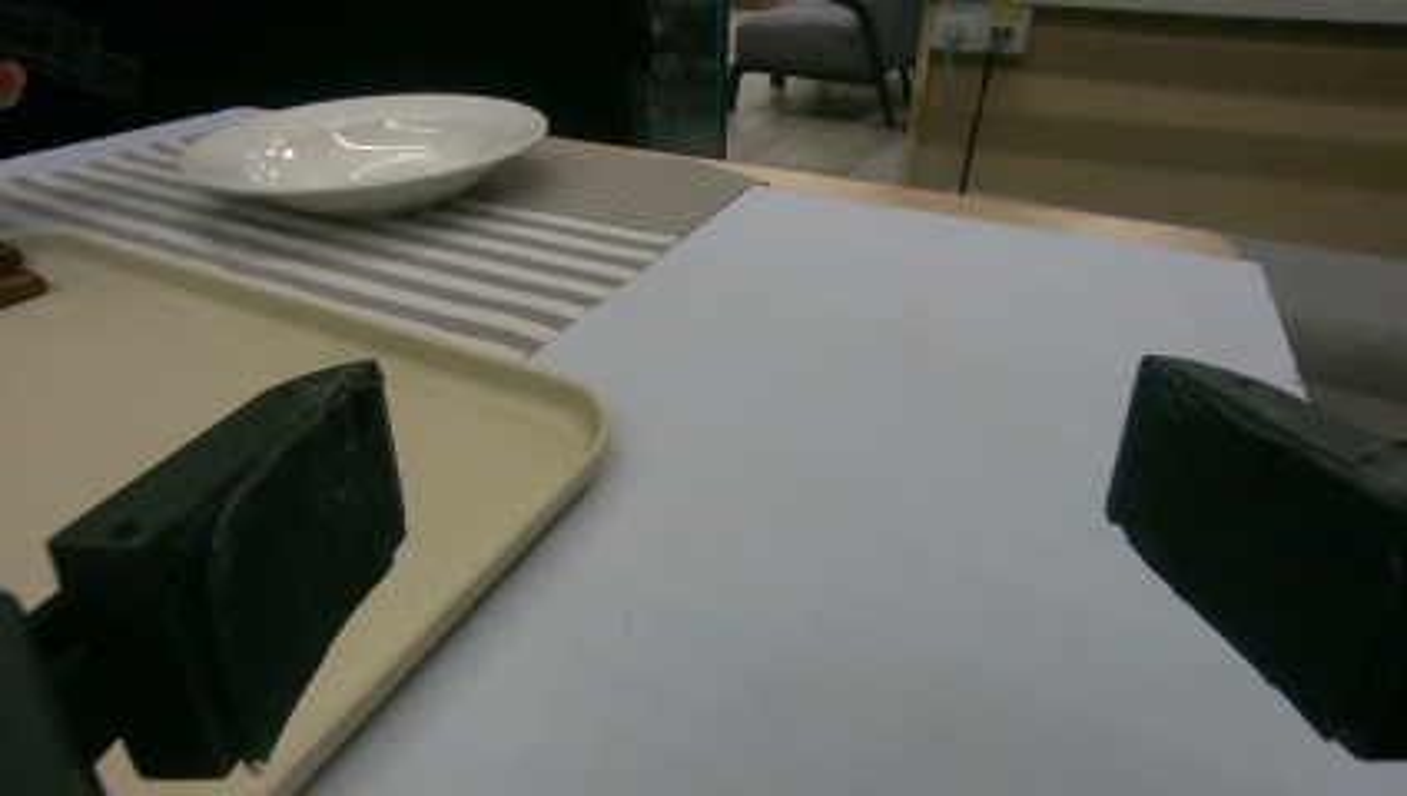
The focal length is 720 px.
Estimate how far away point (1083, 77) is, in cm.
129.0
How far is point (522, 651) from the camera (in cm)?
18.4
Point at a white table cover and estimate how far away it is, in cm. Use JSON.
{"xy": [927, 499], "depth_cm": 22.8}
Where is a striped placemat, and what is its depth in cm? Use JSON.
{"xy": [549, 227], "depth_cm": 41.5}
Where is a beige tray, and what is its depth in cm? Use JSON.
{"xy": [482, 436], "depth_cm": 25.1}
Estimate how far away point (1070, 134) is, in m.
1.34
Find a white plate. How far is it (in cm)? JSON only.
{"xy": [363, 150], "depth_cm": 50.4}
